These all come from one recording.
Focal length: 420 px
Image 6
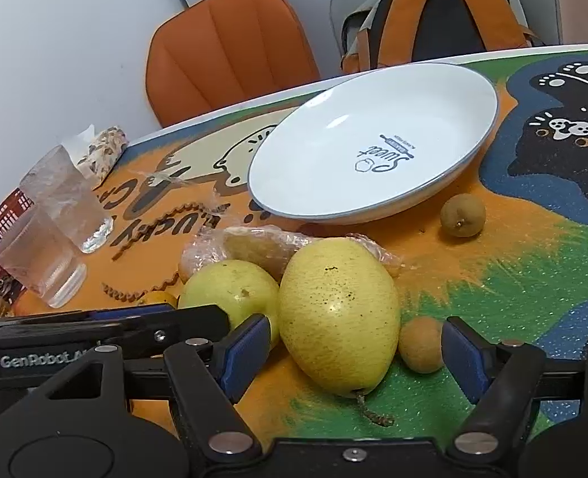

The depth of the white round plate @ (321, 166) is 0.357 m.
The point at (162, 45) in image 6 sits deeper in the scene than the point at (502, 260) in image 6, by 0.858 m.
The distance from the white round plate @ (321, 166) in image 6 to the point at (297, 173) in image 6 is 0.022 m.
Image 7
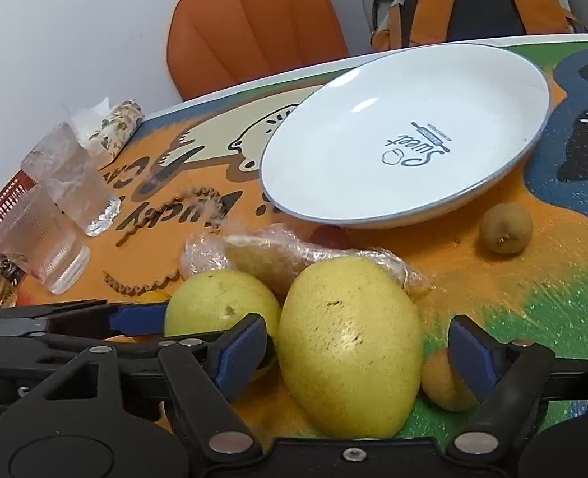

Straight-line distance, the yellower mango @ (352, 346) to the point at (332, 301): 0.020 m.
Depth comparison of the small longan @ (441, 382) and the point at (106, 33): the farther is the point at (106, 33).
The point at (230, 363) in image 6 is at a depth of 0.105 m.
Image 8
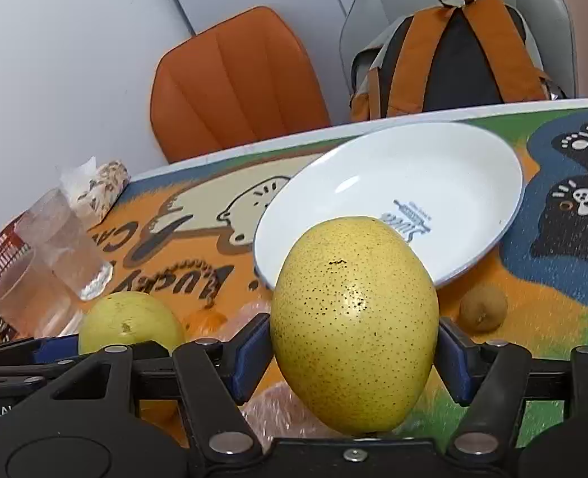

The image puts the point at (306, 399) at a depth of 0.121 m.
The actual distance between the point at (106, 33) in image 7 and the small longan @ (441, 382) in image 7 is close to 1.085 m.
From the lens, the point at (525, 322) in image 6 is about 0.184 m away.
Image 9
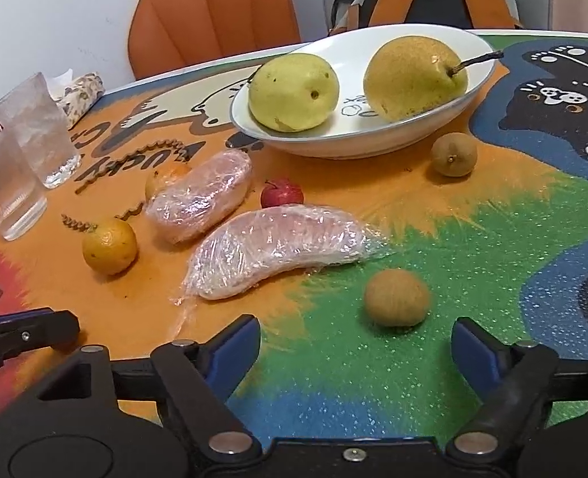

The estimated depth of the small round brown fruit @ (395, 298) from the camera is 0.166 m.
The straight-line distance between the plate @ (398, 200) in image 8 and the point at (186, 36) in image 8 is 1.128 m.
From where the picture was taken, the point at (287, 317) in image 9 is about 0.202 m away.
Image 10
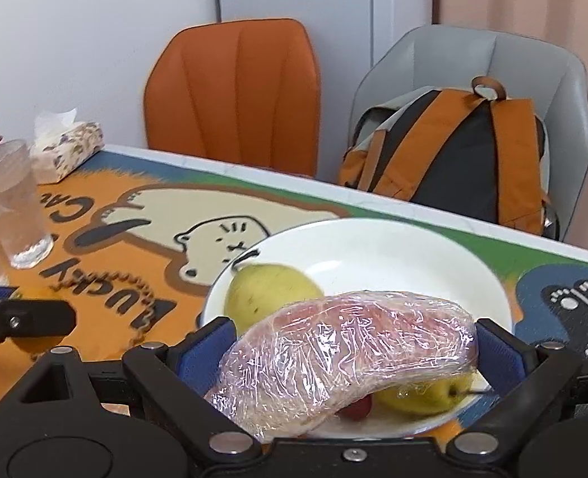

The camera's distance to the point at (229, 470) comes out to 0.054 m.
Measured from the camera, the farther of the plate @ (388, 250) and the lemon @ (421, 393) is the plate.
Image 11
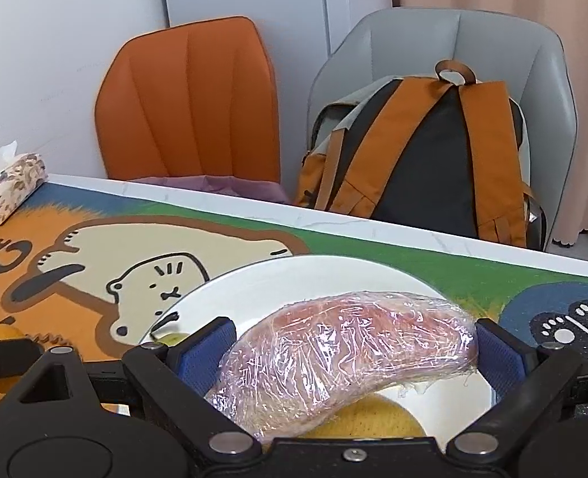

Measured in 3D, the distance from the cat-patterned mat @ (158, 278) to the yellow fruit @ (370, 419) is 0.269 m.
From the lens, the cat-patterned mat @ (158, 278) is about 0.364 m away.
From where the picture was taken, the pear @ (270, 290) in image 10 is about 0.253 m away.
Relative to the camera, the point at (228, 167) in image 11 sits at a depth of 1.031 m.
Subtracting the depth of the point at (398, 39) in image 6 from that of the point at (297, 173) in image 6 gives -0.289 m.
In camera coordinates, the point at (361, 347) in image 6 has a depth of 0.178 m.
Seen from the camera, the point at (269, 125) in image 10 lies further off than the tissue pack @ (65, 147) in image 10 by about 0.463 m.
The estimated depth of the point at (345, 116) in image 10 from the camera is 1.073 m.
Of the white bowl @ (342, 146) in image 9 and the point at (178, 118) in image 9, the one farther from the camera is the point at (178, 118) in image 9.
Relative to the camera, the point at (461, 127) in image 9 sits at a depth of 0.267 m.
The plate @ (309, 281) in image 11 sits 0.286 m from the camera.
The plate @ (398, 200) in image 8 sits 0.336 m from the camera.
